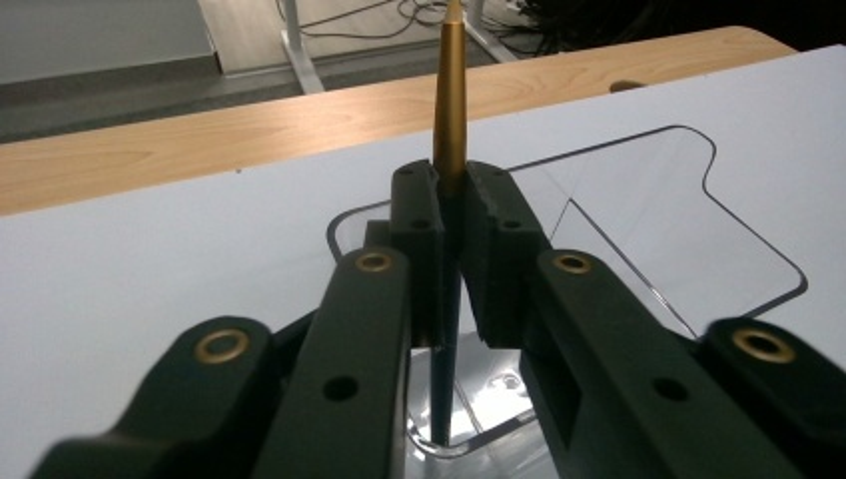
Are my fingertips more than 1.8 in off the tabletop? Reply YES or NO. YES
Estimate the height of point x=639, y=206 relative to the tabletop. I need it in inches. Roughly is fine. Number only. 3
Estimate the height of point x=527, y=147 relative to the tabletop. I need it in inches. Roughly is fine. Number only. 0
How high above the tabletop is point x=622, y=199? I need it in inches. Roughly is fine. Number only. 3
